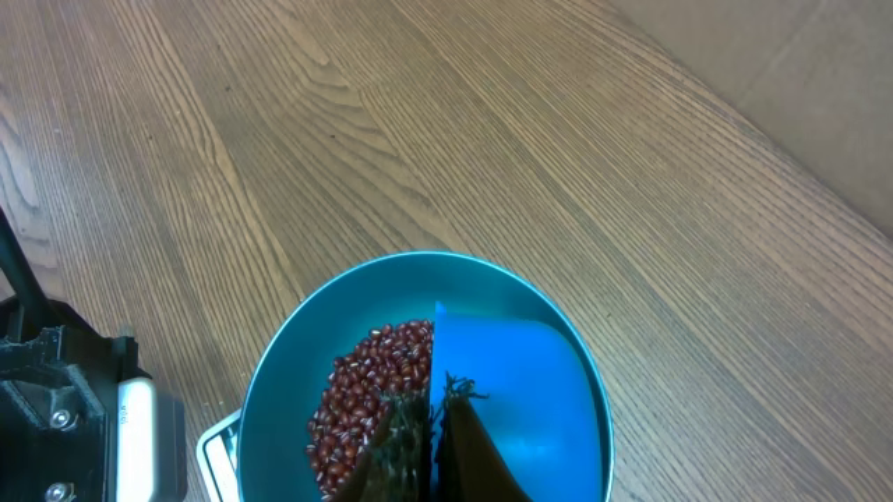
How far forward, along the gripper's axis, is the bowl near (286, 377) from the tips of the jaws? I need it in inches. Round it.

Depth-wise, along the approach, the bowl near (286, 377) lies in front of the fingers by 4 in.

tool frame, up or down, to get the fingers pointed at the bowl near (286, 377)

In gripper coordinates, pointing straight at the bowl near (286, 377) requires the gripper to move down.

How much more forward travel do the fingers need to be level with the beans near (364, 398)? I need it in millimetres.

The beans near (364, 398) lies ahead of the gripper tips, along the gripper axis, by 123 mm.

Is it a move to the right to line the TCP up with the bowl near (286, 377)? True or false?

False

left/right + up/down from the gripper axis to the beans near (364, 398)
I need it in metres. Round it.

In the tool frame, pointing the fingers straight at the beans near (364, 398) calls for a shift of 0.04 m to the left and 0.11 m down.

